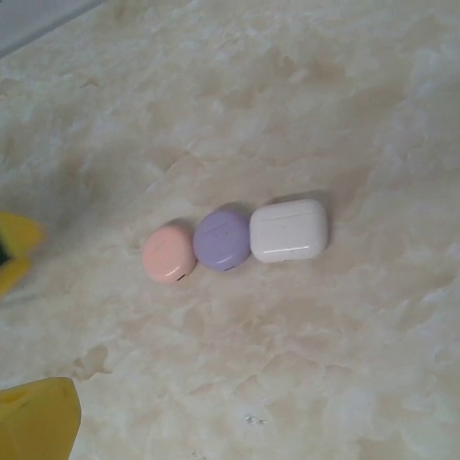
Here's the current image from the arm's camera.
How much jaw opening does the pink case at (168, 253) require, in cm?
4.5 cm, roughly.

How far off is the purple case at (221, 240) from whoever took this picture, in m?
Depth: 0.308 m.

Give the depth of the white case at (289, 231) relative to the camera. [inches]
Approximately 11.4 in.

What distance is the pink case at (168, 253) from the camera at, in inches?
12.7 in.

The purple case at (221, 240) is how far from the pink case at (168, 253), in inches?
roughly 1.9 in

